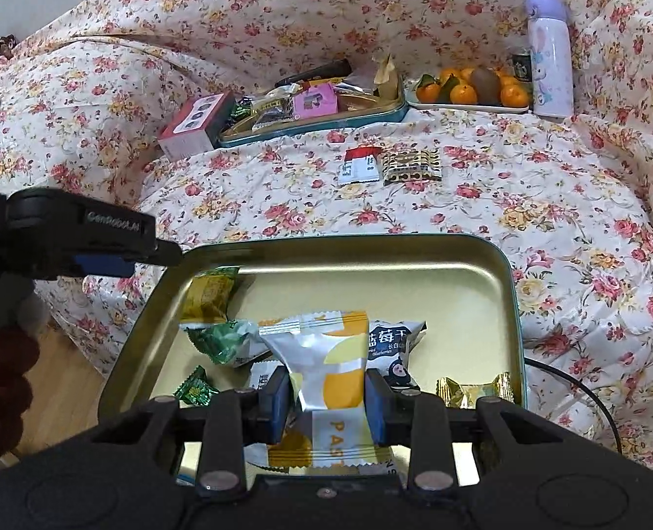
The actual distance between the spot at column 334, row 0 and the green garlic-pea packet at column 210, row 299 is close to 20 inches.
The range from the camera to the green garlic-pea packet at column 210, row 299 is 12 inches.
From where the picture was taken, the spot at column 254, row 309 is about 13 inches away.
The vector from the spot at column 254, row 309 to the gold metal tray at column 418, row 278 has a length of 6 inches.
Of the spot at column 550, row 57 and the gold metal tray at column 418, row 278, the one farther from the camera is the spot at column 550, row 57.
